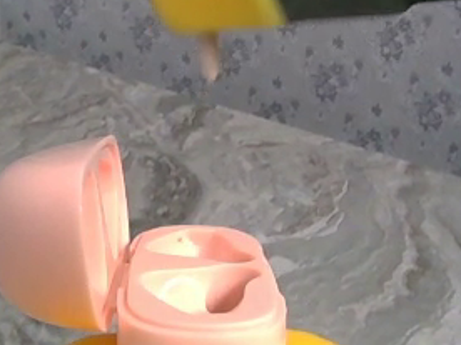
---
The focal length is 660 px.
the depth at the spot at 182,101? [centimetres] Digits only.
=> 72.5
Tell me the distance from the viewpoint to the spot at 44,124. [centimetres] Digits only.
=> 63.8
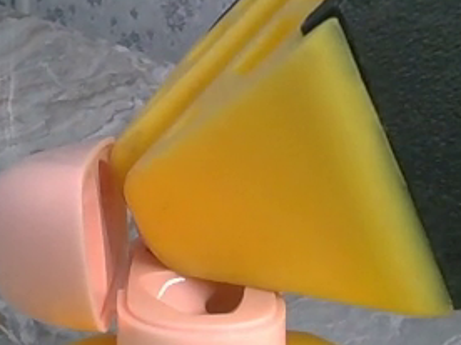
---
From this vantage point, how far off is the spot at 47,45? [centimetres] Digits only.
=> 71.7
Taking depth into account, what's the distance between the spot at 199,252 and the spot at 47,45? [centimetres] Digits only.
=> 69.4
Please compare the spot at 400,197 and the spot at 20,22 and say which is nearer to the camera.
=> spot at 400,197
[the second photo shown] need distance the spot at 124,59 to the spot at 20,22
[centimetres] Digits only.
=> 14.7
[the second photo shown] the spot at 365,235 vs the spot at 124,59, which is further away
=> spot at 124,59
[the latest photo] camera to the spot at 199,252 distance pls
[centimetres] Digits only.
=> 7.1
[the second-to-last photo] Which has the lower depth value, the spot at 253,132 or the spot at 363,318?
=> spot at 363,318
